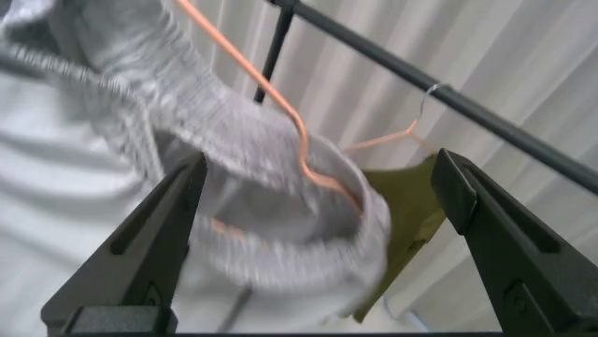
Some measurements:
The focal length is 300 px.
farther from lens, the surface at column 420, row 58 or the surface at column 531, row 24	The surface at column 420, row 58
farther from lens, the surface at column 475, row 149 or the surface at column 476, row 113	The surface at column 475, row 149
farther from lens, the surface at column 354, row 89 or the surface at column 196, row 35	The surface at column 196, row 35
the surface at column 560, row 67 distance from the surface at column 196, row 35	135.5cm
the surface at column 560, row 67 distance from viewpoint	79.8cm
